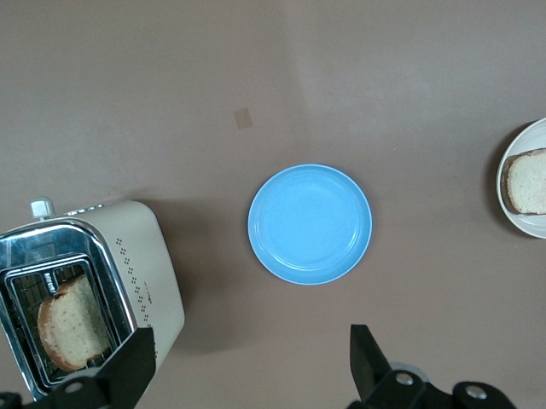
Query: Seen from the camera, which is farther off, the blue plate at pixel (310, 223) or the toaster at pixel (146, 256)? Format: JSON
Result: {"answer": "blue plate"}
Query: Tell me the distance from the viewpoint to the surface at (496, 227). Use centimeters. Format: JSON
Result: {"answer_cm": 55}
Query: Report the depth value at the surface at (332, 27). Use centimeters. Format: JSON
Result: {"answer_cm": 51}
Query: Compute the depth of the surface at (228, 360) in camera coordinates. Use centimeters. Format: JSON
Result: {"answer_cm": 60}
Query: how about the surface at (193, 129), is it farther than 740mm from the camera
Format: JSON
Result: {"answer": false}
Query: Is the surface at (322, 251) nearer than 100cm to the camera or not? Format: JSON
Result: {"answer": true}
